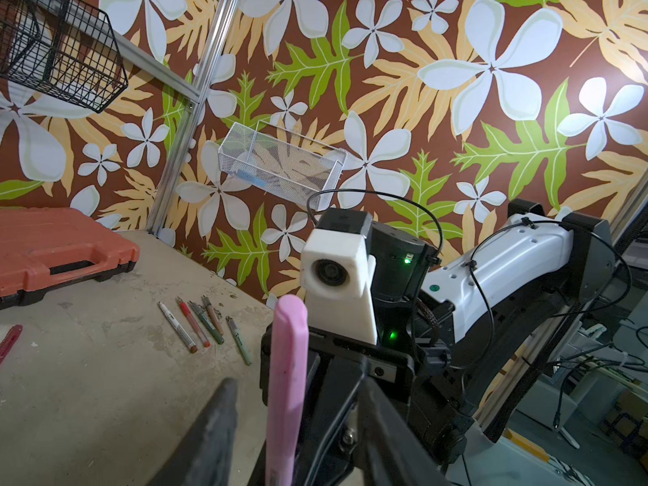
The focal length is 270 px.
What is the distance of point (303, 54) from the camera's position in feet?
2.246

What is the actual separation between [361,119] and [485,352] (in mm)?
524

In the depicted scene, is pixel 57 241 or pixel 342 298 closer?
pixel 342 298

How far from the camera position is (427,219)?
68.2cm

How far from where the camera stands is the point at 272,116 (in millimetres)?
714

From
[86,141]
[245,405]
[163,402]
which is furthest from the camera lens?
[86,141]

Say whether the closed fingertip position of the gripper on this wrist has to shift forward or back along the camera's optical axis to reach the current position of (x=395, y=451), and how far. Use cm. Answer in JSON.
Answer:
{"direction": "back", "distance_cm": 2.8}

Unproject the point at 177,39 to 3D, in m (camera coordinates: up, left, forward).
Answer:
(0.453, 0.350, 0.609)

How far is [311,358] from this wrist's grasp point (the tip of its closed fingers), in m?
0.078

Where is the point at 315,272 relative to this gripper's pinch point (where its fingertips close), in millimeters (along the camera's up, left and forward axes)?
(34, -4, 55)

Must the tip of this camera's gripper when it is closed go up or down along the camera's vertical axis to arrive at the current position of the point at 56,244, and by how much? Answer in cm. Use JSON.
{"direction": "up", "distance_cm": 4.8}

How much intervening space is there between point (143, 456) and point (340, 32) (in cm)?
83.0

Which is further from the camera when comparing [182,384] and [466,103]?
[466,103]

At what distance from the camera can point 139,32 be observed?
51.8 cm

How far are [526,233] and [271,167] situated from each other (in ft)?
1.869

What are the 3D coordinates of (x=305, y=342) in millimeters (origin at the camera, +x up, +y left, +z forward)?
(-30, 7, 89)

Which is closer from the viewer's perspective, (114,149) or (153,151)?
(114,149)

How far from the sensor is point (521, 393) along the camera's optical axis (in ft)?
2.106

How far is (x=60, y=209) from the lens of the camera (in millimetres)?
494

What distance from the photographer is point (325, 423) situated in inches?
5.31

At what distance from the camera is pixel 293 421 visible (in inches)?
3.46

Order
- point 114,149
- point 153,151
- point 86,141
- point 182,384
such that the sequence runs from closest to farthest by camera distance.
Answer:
point 182,384
point 86,141
point 114,149
point 153,151

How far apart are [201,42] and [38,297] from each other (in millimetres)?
662

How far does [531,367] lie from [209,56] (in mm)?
1046

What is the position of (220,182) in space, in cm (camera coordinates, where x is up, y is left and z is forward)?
(16.6, 30.5, 76.3)

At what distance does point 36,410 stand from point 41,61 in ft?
1.518

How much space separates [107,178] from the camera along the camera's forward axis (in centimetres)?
59.1
